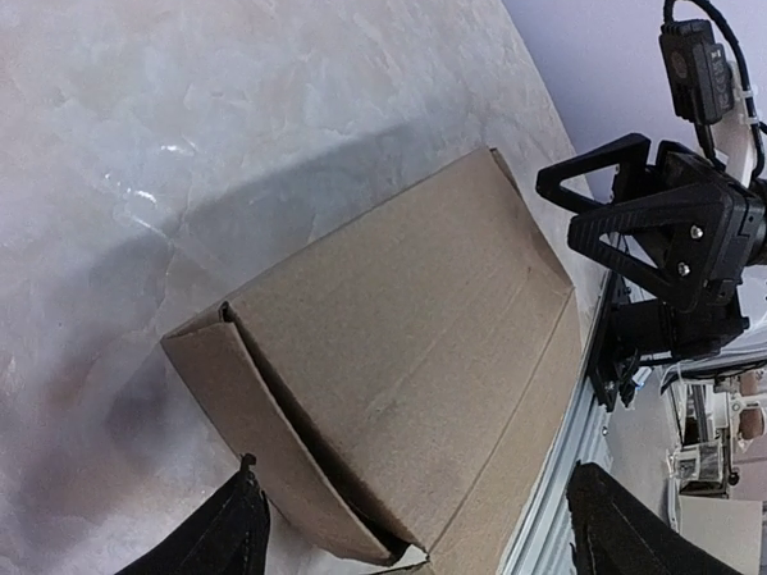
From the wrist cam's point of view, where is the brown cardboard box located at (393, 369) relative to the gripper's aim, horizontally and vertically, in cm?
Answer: Left by 0.6 cm; up by 0.3 cm
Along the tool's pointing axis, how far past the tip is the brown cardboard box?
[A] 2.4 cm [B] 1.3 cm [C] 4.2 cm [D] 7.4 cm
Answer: [C] 4.2 cm
